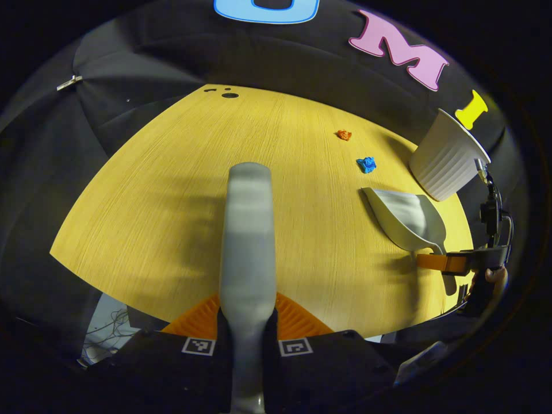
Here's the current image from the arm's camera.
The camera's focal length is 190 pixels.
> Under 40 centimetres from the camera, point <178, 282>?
yes
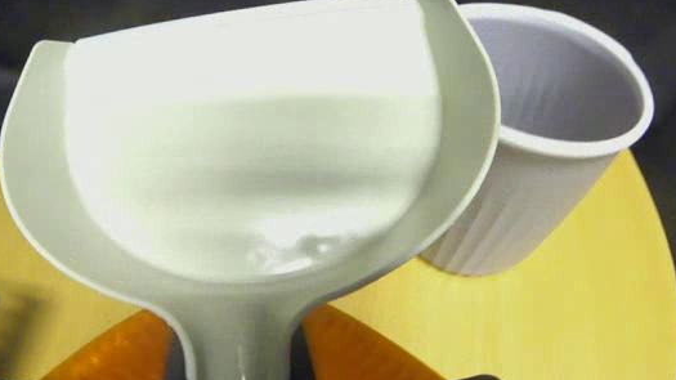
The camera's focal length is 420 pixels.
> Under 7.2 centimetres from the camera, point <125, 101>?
no
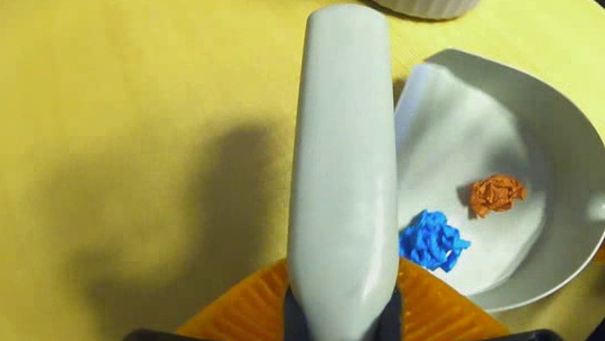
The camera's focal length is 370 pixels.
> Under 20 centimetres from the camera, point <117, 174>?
no
